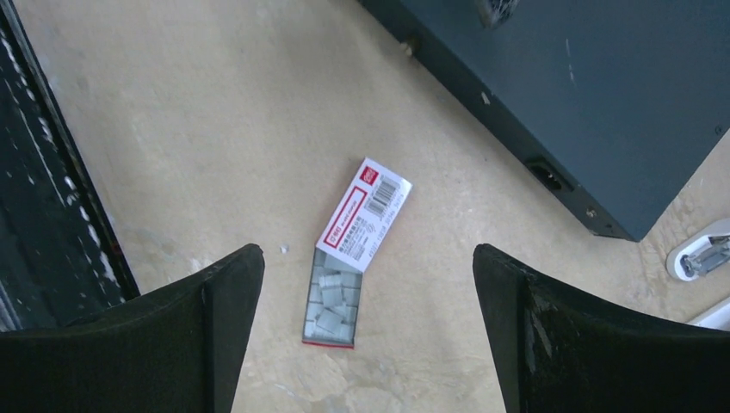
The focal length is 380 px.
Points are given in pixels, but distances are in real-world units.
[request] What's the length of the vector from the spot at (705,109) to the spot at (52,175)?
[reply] Best guess: 43.1 centimetres.
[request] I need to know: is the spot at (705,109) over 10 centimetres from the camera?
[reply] yes
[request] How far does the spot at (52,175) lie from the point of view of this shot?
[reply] Around 23.0 centimetres.
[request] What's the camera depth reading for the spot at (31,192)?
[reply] The spot at (31,192) sits about 22.8 centimetres away.
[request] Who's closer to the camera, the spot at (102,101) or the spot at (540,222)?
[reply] The spot at (102,101) is closer to the camera.
